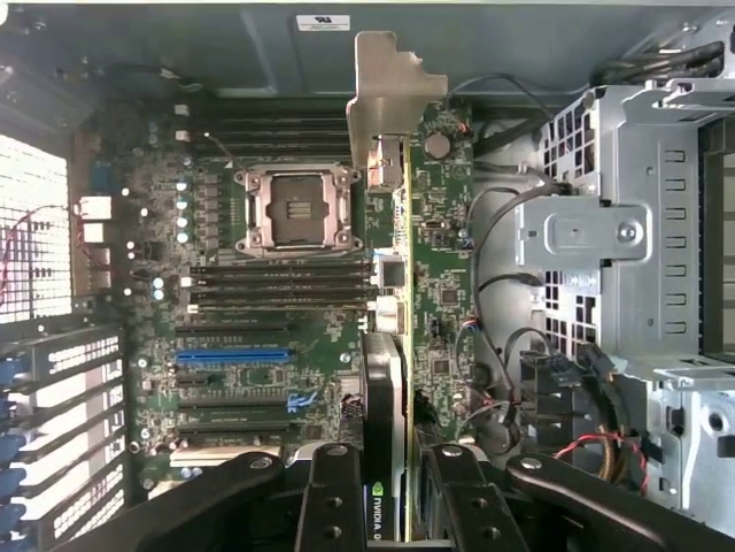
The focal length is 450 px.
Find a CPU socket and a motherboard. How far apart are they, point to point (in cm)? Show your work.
CPU socket: at (296, 204), depth ~ 36.6 cm
Motherboard: at (267, 255), depth ~ 36.6 cm
Difference across the image ~ 4.8 cm
Depth difference = 36.6 - 36.6 = 0.0 cm
Distance = sqrt(difference across the image**2 + depth difference**2) = sqrt(4.8**2 + 0.0**2) = 4.8 cm
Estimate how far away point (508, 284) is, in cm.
38.6
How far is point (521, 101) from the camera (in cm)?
37.3
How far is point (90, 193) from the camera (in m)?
0.346
